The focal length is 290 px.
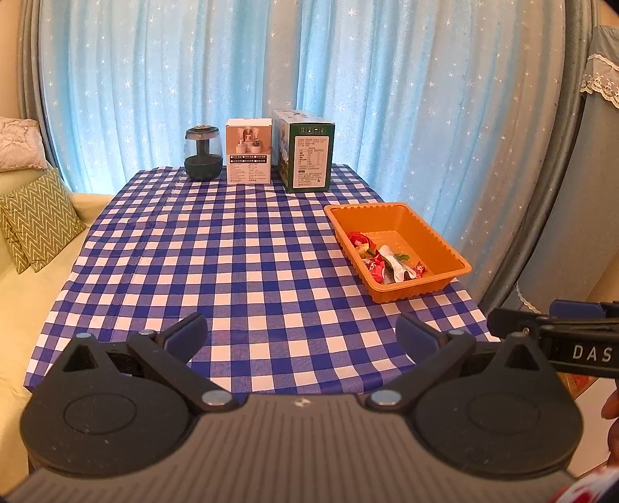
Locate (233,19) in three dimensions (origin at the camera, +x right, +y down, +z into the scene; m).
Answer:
(-0.250, -0.822, 0.800)

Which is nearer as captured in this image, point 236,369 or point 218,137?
point 236,369

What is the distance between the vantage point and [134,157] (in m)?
1.14

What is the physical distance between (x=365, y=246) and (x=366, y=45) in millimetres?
741

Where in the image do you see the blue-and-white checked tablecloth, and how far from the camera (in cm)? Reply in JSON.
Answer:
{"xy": [217, 255], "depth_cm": 56.6}

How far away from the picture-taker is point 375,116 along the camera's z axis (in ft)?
3.36

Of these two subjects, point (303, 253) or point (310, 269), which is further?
point (303, 253)

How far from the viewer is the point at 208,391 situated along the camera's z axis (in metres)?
0.06

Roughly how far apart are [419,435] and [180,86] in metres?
1.24

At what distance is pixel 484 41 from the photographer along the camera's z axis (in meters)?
0.74

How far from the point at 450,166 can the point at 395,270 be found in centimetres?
79.8

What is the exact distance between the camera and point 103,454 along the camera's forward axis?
34mm

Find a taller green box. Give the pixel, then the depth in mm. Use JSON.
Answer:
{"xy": [307, 154], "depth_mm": 761}

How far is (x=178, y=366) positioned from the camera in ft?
0.23

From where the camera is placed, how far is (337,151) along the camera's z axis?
106.0 centimetres

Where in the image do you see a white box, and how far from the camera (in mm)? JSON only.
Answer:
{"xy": [248, 153], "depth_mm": 811}

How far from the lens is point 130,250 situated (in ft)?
1.81

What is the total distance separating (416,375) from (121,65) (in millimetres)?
1389

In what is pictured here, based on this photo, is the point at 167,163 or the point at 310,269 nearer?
the point at 310,269

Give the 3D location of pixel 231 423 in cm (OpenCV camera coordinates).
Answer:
(-1.5, 3.7, 5.1)
